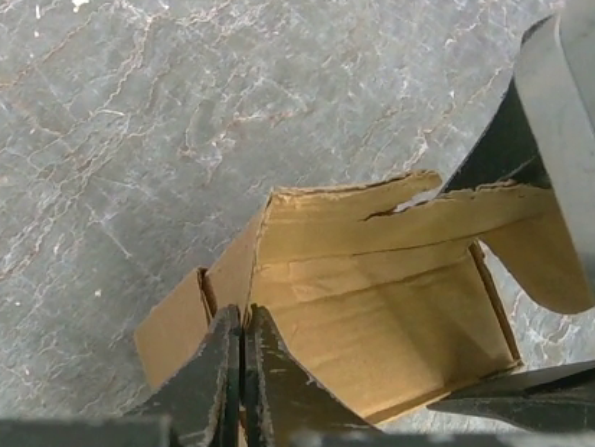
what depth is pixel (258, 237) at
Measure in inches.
about 5.9 inches
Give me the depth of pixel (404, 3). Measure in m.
about 0.402 meters
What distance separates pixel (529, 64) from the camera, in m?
about 0.074 meters
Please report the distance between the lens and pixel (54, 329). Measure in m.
about 0.234 meters
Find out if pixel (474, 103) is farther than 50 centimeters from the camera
no
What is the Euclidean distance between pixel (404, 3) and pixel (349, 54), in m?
about 0.072 meters
